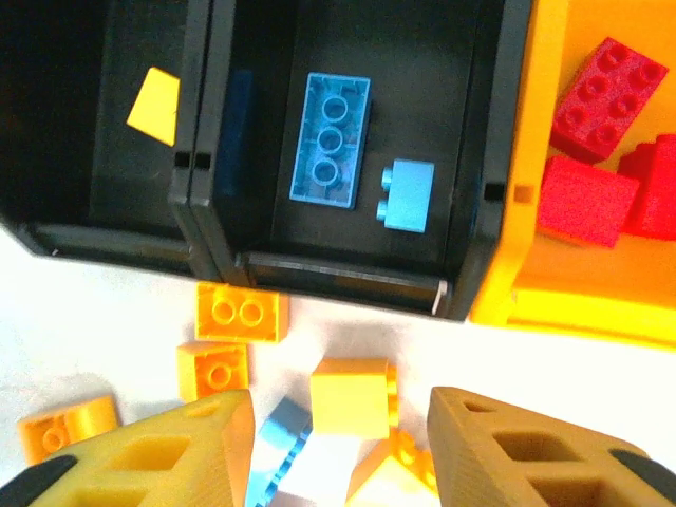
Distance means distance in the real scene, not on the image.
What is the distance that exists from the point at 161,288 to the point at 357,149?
0.489ft

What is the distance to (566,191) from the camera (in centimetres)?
18.3

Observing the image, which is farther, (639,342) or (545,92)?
(639,342)

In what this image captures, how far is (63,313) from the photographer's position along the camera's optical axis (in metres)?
0.269

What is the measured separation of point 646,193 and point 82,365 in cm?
32.8

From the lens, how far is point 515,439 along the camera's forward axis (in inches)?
2.79

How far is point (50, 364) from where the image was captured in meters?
0.273

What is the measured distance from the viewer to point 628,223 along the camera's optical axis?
7.33 inches

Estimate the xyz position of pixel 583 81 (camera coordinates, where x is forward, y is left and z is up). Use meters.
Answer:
(0.191, -0.117, 0.080)

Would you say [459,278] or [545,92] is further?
[459,278]

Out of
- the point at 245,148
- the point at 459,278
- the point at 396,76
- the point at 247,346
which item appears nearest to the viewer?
the point at 459,278

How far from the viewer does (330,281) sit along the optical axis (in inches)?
7.88

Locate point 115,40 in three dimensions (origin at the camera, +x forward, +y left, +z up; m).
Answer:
(0.252, 0.133, 0.131)

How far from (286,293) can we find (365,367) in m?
0.058

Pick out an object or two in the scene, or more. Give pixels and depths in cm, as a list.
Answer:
- yellow-orange bin (523, 158): 14.3 cm

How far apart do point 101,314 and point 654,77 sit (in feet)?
1.070

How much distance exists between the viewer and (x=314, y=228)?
0.236 meters

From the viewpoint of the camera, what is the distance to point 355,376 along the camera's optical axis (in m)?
0.206
